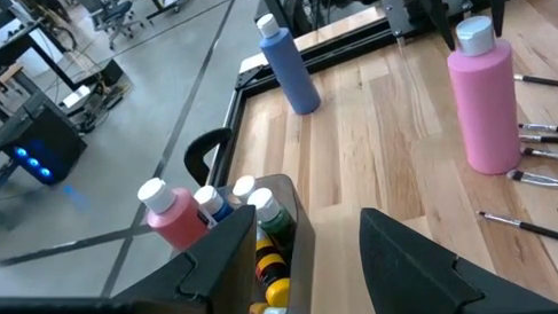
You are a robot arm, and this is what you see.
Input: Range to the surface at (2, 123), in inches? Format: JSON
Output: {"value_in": 132.4}
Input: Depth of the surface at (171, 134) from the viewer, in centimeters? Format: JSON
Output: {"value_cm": 280.9}
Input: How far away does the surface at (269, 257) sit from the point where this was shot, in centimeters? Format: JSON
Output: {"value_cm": 36.4}
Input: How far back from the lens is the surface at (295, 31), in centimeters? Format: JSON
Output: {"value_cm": 196.5}
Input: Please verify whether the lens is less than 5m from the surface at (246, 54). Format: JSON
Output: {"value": true}
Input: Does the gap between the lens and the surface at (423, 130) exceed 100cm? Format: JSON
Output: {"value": false}
